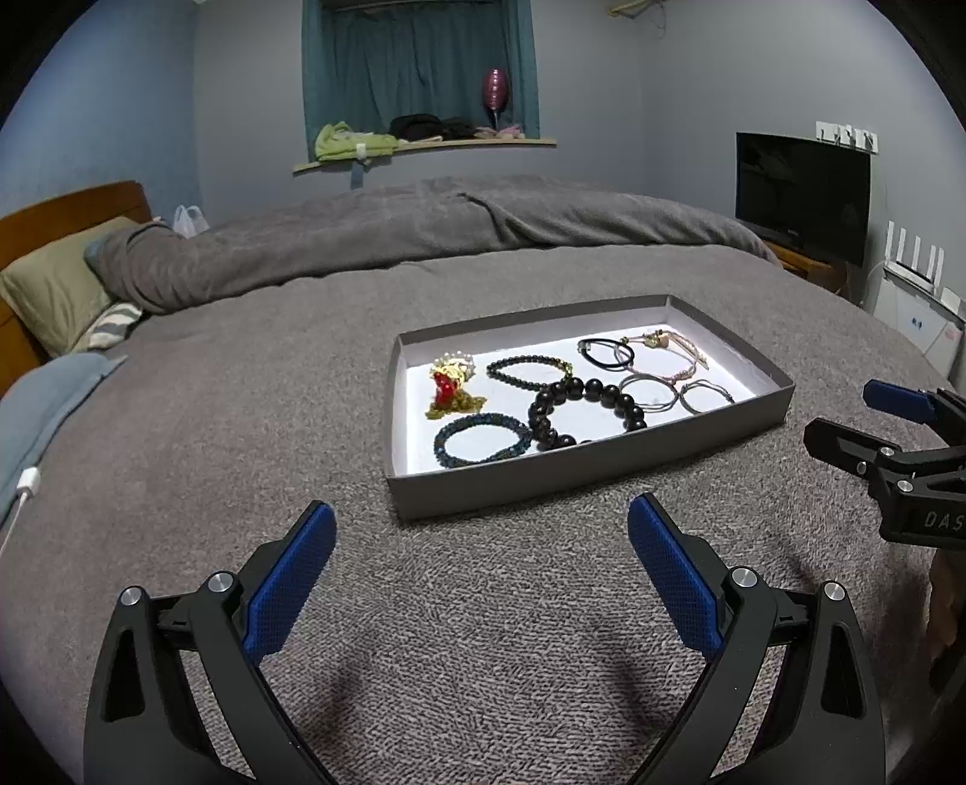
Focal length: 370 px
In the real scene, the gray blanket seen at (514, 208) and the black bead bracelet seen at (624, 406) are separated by 60.1 cm, point to point.
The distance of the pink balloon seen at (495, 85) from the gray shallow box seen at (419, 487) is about 287.7 cm.
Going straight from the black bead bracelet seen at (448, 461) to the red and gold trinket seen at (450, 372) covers 8.8 cm.
